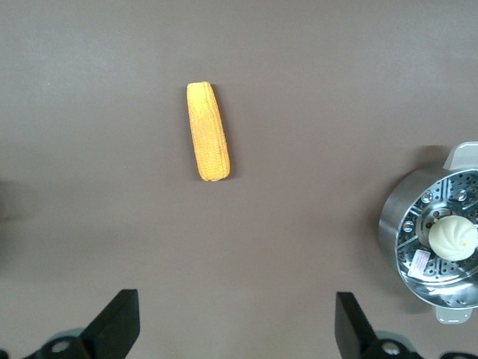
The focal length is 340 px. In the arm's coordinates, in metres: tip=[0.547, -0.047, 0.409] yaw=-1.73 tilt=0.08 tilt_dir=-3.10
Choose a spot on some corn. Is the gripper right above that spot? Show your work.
Corn: pixel (207, 131)
Spot straight below the gripper: (249, 167)
Offset right in the picture ≈ -0.062 m
Offset up in the picture ≈ 0.064 m
Picture right, in the arm's axes = (cos(yaw), sin(yaw)) = (cos(-1.73), sin(-1.73)) = (-0.159, -0.987)
Picture up, in the arm's axes = (-sin(yaw), cos(yaw)) = (0.987, -0.159)
Move = offset right × picture right + offset up × picture up = -0.062 × (-0.159, -0.987) + 0.064 × (0.987, -0.159) = (0.073, 0.051) m
Goal = tip + move = (0.547, -0.047) + (0.073, 0.051) = (0.620, 0.004) m
Length of the move = √(0.073² + 0.051²) = 0.089 m
Lined up (within 0.02 m)? 0.089 ≥ 0.02, so no
